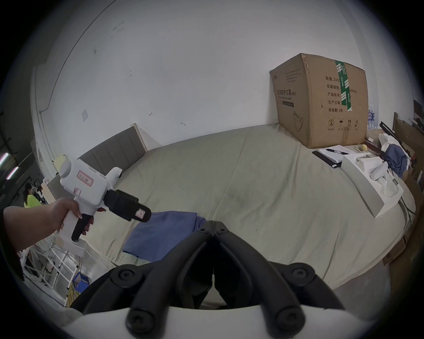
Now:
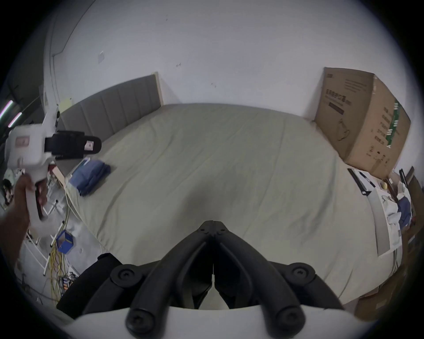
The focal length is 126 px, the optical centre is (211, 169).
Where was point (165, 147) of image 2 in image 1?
[150, 185]
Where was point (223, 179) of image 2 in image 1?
[189, 197]
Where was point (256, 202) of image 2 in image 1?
[214, 206]
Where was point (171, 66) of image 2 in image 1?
[145, 116]
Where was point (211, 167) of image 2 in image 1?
[181, 191]
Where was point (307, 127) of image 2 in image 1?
[269, 131]
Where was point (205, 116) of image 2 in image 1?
[179, 153]
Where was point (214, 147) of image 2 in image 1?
[184, 176]
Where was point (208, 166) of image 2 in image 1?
[179, 191]
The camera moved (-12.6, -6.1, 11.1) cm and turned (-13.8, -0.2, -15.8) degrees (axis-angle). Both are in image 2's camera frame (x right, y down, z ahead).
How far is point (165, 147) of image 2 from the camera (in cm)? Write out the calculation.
In image 1: (150, 185)
Lens distortion: too large to triangulate
Depth by eye ≈ 50.8 cm
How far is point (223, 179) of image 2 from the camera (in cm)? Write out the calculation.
In image 1: (189, 197)
Lens distortion: small
Without the rotation = (189, 197) rotated by (13.8, 0.2, 15.8) degrees = (187, 160)
Disparity in x = 187 - 223 = -36 px
Pixels from centre = 187 - 211 = -24 px
Depth = (focal length · move right - pixels from centre · move ahead) / disparity = (126 · (-12.6) - (-24) · 11.1) / (-36) = (-1587.6 - (-266.4)) / (-36) = -1321.2 / (-36) = 36.7 cm
